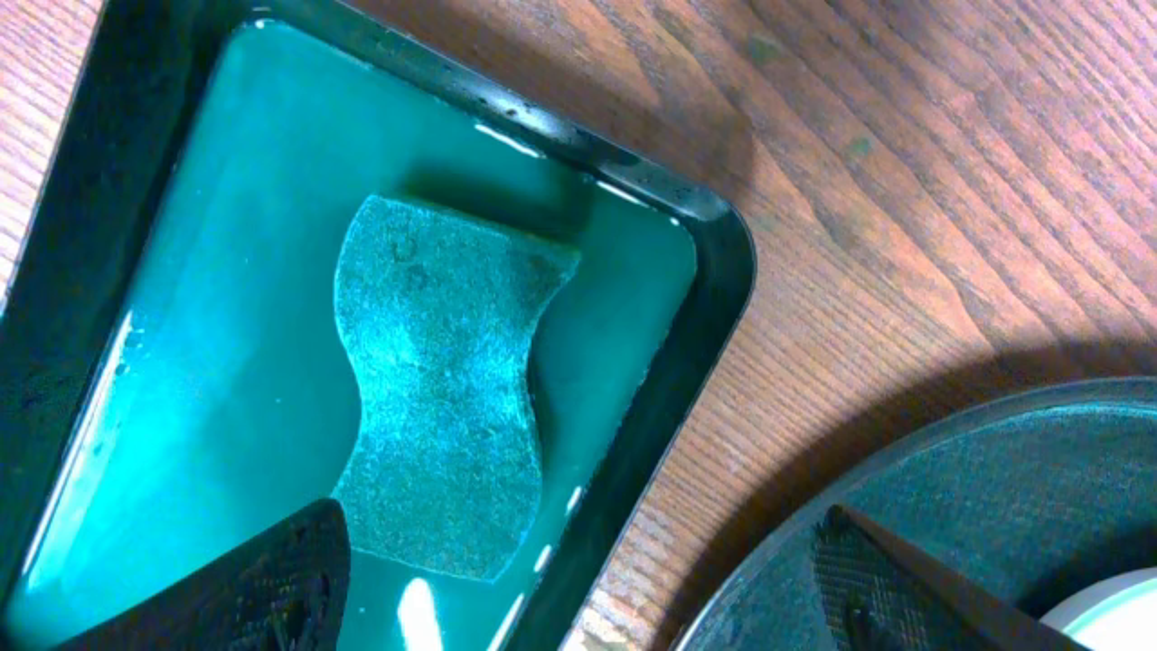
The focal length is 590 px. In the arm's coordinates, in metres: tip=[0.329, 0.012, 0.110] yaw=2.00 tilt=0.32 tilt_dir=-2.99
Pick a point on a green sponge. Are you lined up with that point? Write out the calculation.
Green sponge: pixel (447, 283)
Where the gripper would land: (550, 371)
Gap right in the picture ≈ -0.032 m
Gap up in the picture ≈ 0.033 m
Picture right, in the arm's axes = (cos(yaw), sin(yaw)) = (cos(2.00), sin(2.00)) = (-0.416, 0.909)
Picture up, in the arm's axes = (-sin(yaw), cos(yaw)) = (-0.909, -0.416)
Move = gap right × picture right + gap up × picture up = -0.032 × (-0.416, 0.909) + 0.033 × (-0.909, -0.416) = (-0.017, -0.043) m
Goal = tip + move = (0.329, 0.012) + (-0.017, -0.043) = (0.312, -0.031) m
Length of the move = √((-0.017)² + (-0.043)²) = 0.046 m
Lined up (within 0.02 m)? 0.046 ≥ 0.02, so no
